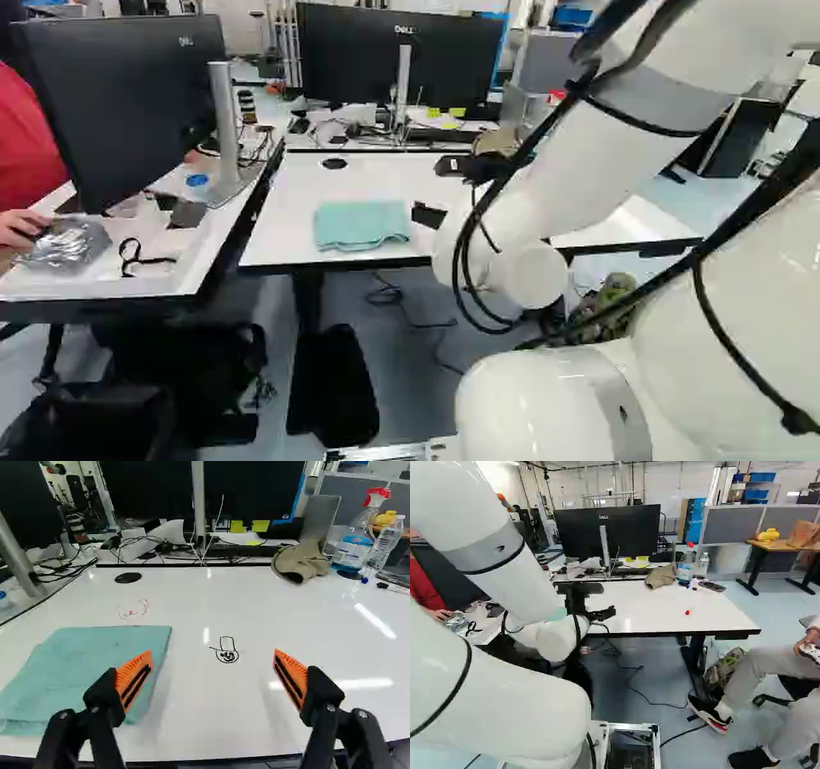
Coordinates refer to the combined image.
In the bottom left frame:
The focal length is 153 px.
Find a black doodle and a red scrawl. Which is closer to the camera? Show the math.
Black doodle: pixel (226, 649), depth ≈ 30.0 cm
Red scrawl: pixel (135, 609), depth ≈ 39.2 cm
Compare the depths: 30.0 < 39.2
Closer to the camera: black doodle
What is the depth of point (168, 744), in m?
0.185
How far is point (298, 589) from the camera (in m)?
0.487
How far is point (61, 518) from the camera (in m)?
0.687
